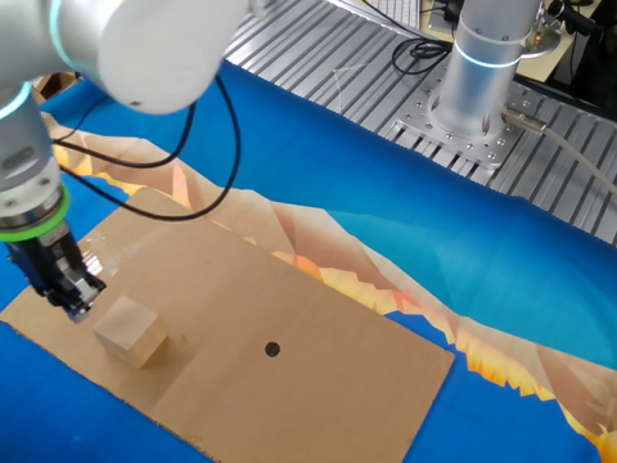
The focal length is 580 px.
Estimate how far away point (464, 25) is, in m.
0.999
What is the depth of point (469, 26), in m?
0.987
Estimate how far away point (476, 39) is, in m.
0.990
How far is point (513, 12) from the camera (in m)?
0.934
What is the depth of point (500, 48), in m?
0.988
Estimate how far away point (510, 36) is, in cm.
97.2
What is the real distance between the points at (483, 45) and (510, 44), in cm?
4.5
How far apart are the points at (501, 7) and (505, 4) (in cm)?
0.7
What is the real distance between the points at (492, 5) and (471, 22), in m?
0.054
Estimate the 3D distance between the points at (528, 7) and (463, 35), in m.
0.123
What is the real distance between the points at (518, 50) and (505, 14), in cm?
8.7
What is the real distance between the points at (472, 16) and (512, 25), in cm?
6.8
